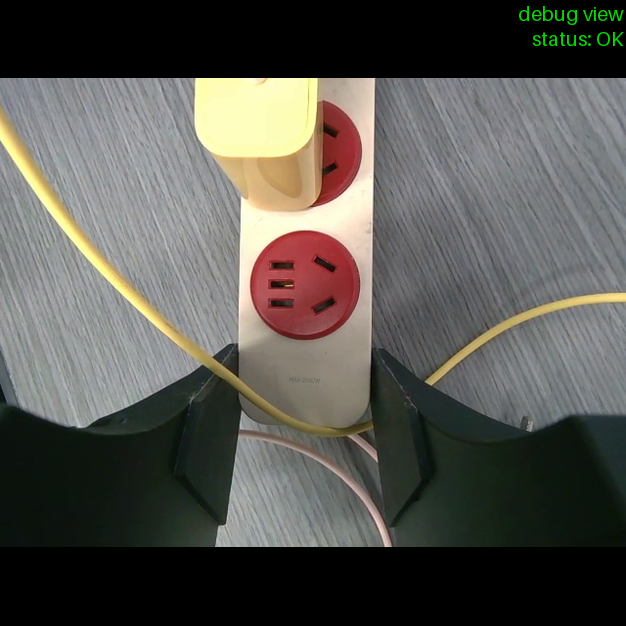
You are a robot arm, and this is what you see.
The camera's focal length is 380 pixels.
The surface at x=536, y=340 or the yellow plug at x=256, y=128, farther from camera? The surface at x=536, y=340.
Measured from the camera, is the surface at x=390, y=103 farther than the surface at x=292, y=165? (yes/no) Yes.
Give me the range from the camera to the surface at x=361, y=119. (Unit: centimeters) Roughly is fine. 13 cm.
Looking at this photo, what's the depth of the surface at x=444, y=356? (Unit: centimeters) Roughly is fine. 15 cm.
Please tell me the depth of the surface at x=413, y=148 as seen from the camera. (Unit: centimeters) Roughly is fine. 15 cm.
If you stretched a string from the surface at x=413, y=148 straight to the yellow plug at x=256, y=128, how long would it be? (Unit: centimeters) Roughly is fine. 9 cm.
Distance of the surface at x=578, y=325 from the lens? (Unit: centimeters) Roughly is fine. 14 cm.
